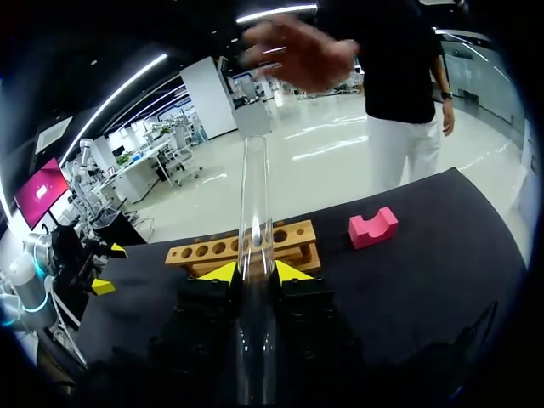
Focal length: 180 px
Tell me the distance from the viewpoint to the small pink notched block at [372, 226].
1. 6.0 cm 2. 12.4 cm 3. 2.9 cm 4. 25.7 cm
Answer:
4
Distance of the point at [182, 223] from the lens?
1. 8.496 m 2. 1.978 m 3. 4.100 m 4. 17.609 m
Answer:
2
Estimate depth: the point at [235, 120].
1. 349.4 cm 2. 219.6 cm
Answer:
1
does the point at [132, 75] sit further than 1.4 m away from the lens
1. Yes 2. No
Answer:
1
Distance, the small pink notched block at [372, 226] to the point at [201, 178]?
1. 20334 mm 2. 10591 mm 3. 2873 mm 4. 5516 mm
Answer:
3
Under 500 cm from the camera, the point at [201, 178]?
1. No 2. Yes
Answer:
2
